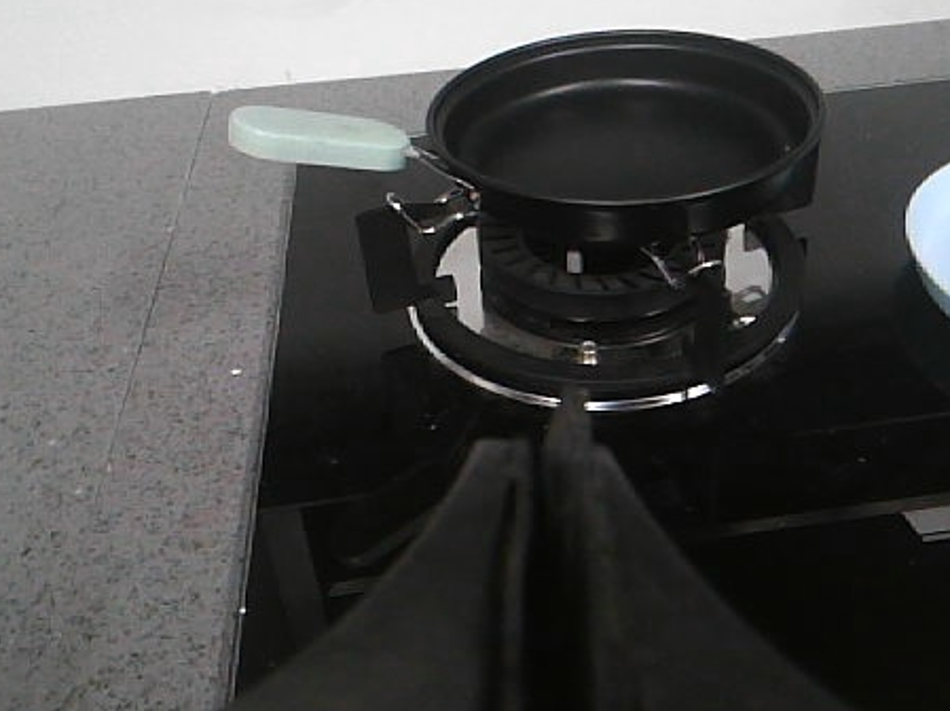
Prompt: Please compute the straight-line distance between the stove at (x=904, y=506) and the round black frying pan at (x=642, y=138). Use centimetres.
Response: Approximately 19.7 centimetres.

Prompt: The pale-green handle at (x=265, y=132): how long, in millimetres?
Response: around 63 millimetres

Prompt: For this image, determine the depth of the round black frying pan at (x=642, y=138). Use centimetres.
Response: 47.2 centimetres or so.

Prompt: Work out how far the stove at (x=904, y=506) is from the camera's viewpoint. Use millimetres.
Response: Close to 365 millimetres.

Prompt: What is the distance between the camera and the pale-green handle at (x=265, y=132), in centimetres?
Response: Approximately 36.4 centimetres.

